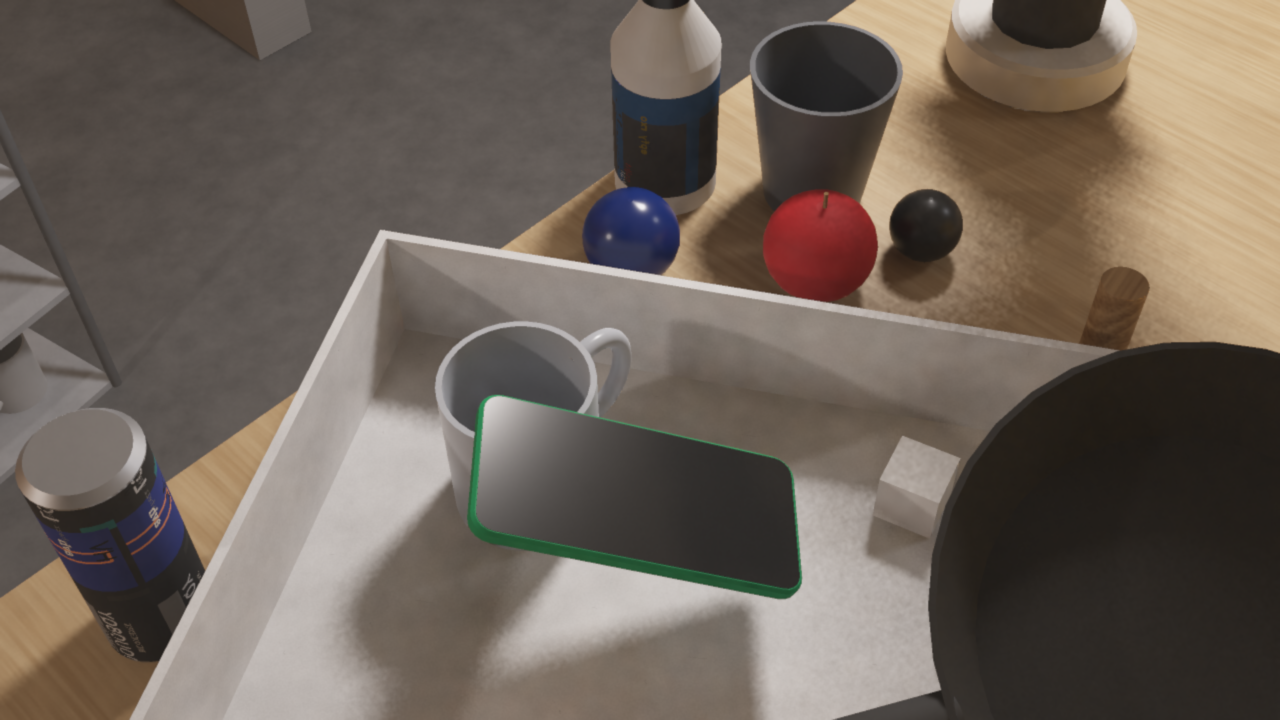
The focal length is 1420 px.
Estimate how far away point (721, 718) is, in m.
0.65
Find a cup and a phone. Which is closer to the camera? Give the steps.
Cup: pixel (827, 84), depth ~ 86.4 cm
Phone: pixel (633, 498), depth ~ 62.8 cm
Depths: 62.8 < 86.4
Closer to the camera: phone
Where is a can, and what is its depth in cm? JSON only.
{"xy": [112, 526], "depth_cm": 59.0}
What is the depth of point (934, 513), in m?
0.69
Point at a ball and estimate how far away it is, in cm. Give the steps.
Position in the image: (631, 232)
Endpoints: (585, 221), (679, 236)
Size in the image = sqrt((679 - 585)**2 + (236 - 221)**2) = 95 px
Real size ~ 5.4 cm
Depth = focal length * real size / size in the image = 1420 * 5.4 / 95 = 80.7 cm
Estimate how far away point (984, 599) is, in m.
0.59
